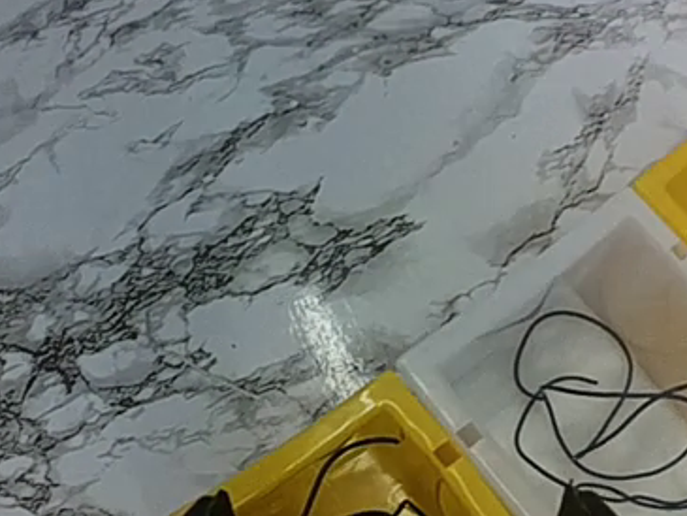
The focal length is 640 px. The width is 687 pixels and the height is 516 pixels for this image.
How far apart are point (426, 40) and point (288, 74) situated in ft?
0.289

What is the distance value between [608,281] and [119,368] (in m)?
0.231

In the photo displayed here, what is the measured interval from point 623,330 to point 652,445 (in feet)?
0.188

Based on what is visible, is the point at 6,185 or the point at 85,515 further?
the point at 6,185

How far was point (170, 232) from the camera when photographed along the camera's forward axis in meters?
0.321

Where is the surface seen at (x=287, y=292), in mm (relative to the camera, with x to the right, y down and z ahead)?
(-27, 17, 307)

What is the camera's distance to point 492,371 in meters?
0.284

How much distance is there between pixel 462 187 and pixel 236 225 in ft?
0.391

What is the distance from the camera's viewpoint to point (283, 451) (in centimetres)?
20.1

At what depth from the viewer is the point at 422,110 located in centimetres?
35.1

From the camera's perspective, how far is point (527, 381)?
28.2 cm

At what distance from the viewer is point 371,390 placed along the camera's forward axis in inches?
8.19

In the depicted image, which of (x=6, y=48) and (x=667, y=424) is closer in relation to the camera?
(x=667, y=424)

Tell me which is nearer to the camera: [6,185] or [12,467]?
[12,467]

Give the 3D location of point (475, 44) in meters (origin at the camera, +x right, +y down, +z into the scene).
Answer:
(0.081, -0.132, 0.372)

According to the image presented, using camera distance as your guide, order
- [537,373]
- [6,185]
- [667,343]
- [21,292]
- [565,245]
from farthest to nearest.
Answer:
[6,185], [21,292], [537,373], [667,343], [565,245]

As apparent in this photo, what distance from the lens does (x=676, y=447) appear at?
0.866ft

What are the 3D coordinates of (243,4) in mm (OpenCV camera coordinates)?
(-67, -164, 389)

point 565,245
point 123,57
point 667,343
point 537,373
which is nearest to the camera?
point 565,245

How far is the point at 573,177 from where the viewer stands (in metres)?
0.331

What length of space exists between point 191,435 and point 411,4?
0.291 metres

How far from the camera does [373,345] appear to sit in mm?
295

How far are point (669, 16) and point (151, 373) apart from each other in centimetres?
40.4
